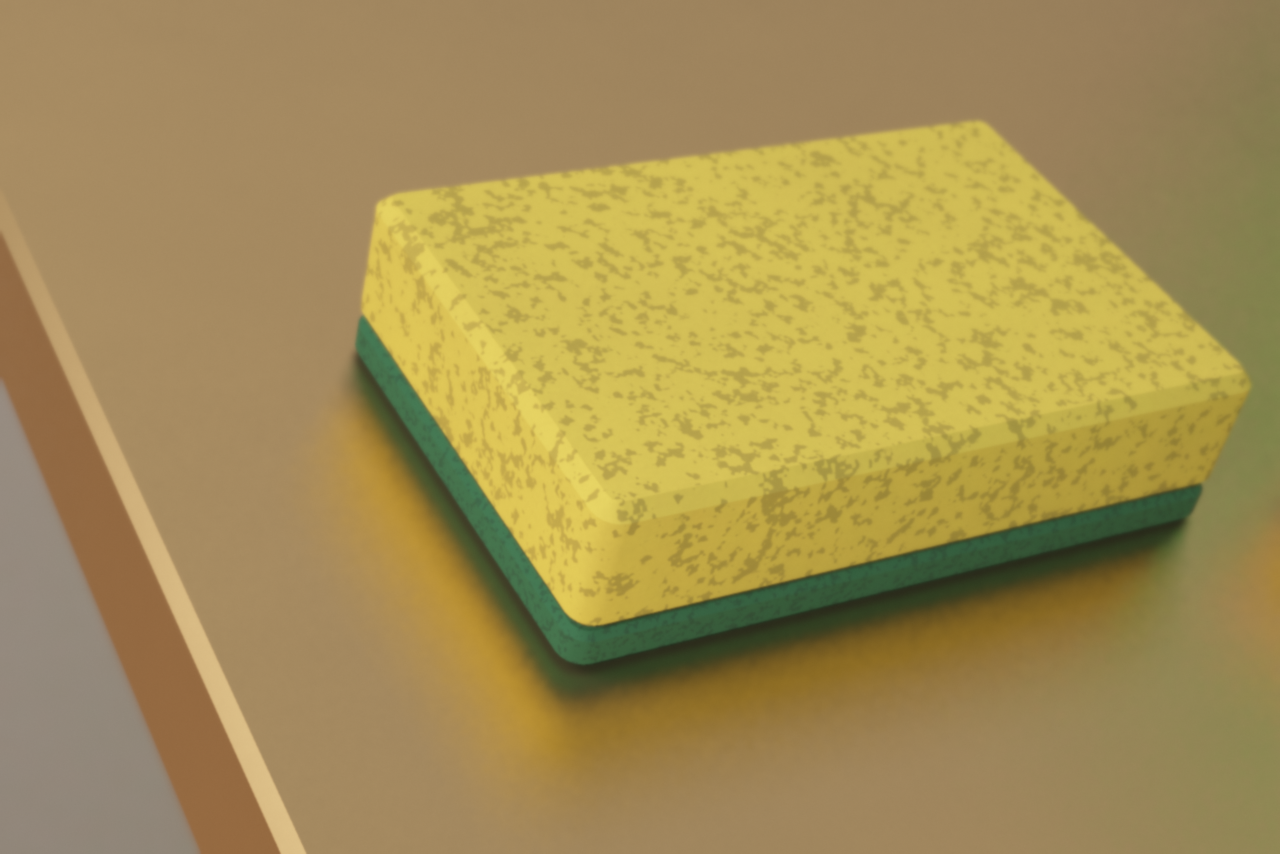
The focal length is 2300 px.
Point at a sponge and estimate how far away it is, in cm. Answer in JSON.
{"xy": [782, 377], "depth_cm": 30.7}
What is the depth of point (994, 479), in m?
0.314
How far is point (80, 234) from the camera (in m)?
0.346
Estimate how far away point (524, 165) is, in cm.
38.6
